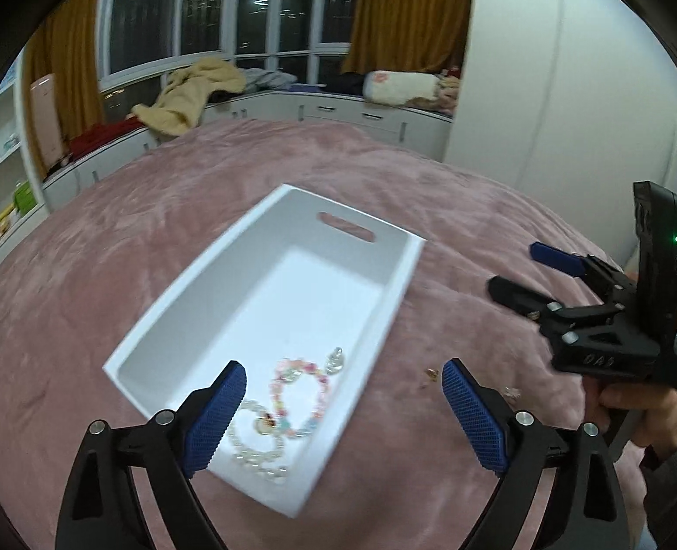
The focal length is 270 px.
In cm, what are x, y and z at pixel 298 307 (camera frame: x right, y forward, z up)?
(-4.9, 32.6, -4.0)

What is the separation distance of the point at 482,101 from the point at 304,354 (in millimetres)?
1247

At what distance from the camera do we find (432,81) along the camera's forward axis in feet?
3.917

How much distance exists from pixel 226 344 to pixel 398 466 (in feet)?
0.742

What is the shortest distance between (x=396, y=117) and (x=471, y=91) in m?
0.622

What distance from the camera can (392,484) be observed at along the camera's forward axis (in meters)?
0.191

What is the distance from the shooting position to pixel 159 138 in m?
1.181

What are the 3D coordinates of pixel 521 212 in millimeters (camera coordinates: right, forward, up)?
(453, 541, 163)

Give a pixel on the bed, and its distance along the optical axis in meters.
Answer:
(208,186), 0.455 meters

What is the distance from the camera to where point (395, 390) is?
26.2cm

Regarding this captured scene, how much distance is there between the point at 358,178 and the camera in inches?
22.02

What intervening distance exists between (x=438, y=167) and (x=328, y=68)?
6.794 feet

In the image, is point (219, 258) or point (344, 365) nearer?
point (219, 258)

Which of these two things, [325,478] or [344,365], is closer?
[325,478]

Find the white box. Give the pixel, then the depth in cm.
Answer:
(396, 291), 23.5 cm

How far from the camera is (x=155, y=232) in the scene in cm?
37.1

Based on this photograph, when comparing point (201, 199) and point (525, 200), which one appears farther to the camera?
point (525, 200)

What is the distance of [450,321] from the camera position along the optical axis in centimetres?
32.7

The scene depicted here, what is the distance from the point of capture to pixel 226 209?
17.06 inches
